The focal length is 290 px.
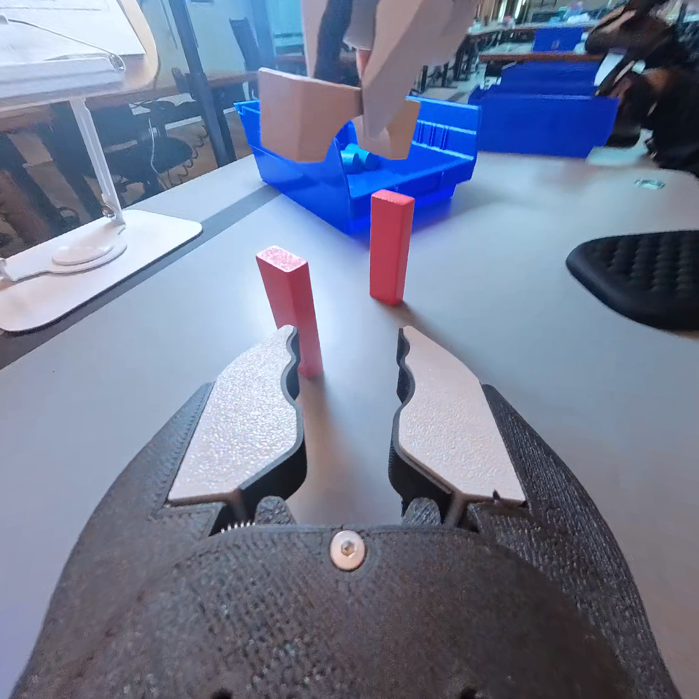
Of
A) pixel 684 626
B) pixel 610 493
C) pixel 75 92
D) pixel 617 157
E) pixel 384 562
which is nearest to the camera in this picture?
pixel 384 562

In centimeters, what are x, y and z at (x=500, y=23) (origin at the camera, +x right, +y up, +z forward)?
(224.9, 484.2, 436.0)

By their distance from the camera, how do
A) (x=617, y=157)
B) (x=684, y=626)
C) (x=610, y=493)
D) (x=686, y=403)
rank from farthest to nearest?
1. (x=617, y=157)
2. (x=686, y=403)
3. (x=610, y=493)
4. (x=684, y=626)

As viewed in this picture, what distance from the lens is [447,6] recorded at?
0.378ft

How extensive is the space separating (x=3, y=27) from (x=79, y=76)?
0.141 ft

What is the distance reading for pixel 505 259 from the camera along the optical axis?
313mm

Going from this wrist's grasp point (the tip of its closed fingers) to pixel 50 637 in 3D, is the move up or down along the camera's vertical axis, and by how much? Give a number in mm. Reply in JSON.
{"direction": "down", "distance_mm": 52}

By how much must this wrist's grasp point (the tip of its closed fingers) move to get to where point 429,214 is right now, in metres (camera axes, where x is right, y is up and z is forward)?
(0.108, 0.172, 0.249)

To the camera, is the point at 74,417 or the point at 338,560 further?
the point at 74,417

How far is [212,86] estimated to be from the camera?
154.2 cm

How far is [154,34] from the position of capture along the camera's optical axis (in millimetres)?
3601

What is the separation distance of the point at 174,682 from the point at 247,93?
4863 millimetres

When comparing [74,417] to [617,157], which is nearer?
[74,417]

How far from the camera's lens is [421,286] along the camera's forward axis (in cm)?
28.7

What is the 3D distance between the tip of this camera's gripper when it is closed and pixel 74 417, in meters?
0.20

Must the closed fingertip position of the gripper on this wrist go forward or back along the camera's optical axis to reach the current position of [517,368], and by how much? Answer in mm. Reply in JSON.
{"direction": "forward", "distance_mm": 71}

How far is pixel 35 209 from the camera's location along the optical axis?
128.8 centimetres

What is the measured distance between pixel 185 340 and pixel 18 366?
0.13m

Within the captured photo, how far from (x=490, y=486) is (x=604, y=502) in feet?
0.48

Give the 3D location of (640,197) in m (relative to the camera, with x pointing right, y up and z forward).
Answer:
(0.405, 0.212, 0.408)

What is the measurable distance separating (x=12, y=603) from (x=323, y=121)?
264mm

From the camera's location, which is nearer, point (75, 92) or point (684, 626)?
point (684, 626)

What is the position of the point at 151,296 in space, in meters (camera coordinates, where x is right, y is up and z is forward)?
(-0.197, 0.052, 0.291)

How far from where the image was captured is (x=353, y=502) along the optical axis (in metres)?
0.16

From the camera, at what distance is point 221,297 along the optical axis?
0.940 ft

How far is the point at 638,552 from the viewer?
0.457 ft

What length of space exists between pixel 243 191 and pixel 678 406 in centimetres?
56.2
